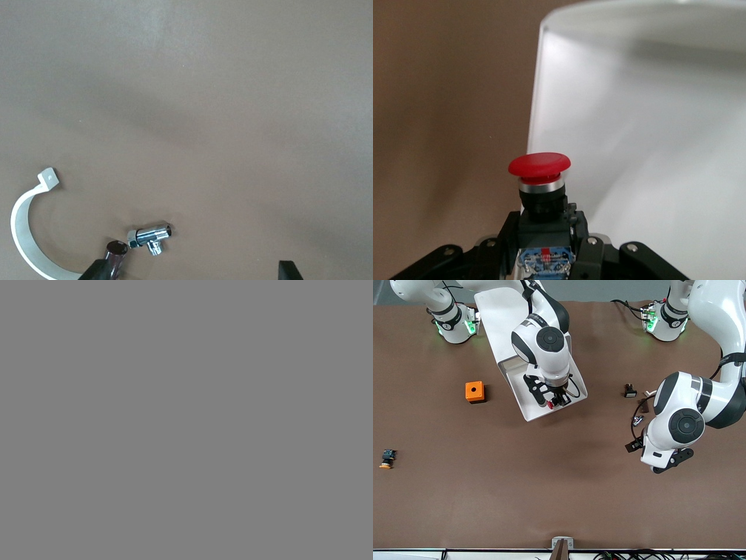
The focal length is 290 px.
Straight-line distance, gripper fingertips to the brown cylinder at [115, 250]?
Answer: 0.271 m
So how far away from us is the white curved clip at [29, 235] in this picture?
Answer: 0.436 m
Relative to my fingertips, how far to the side is the white curved clip at [29, 235]?
Answer: 0.270 m to the left
How much space is there between your fingertips and the chrome fitting at [152, 236]?
Answer: 0.233 m
